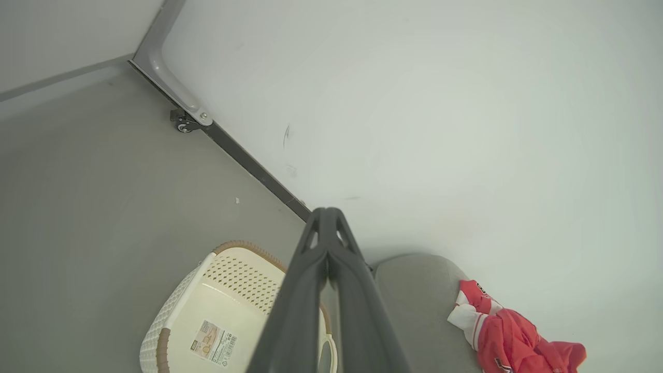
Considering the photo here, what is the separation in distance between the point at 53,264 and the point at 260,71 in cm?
47.9

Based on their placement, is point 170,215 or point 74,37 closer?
point 74,37

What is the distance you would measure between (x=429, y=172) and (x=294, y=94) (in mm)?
381

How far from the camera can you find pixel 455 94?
0.52 meters

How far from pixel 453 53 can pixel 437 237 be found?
51.5 cm

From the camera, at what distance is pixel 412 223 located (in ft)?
2.47

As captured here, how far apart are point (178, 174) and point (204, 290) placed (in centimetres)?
25.0

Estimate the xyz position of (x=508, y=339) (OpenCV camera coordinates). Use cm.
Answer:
(35.6, 31.6, 48.7)

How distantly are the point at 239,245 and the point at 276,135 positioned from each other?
0.31 m

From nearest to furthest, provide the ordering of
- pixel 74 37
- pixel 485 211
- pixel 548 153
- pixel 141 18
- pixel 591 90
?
pixel 74 37
pixel 141 18
pixel 591 90
pixel 548 153
pixel 485 211

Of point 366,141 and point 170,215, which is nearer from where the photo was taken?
point 170,215

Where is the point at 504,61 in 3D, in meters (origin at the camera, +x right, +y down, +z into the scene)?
(0.333, -0.226, 0.471)

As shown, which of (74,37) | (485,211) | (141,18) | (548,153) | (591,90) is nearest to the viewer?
(74,37)

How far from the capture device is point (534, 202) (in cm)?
64.7

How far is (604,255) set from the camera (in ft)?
2.33

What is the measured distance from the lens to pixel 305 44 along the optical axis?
1.660ft

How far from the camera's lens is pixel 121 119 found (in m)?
0.50

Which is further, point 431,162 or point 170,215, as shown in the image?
point 431,162

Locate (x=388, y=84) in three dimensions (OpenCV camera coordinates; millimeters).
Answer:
(124, -200, 531)

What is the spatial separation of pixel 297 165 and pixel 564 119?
615 millimetres

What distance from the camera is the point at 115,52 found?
440mm

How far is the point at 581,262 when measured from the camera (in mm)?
737

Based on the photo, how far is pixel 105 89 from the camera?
0.50 meters
